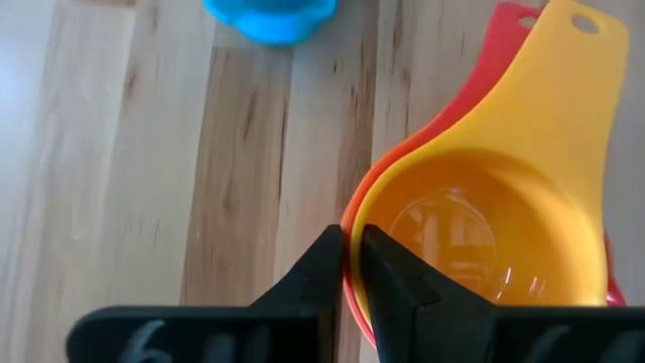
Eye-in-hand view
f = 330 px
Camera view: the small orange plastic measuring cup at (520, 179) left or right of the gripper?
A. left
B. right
B. right
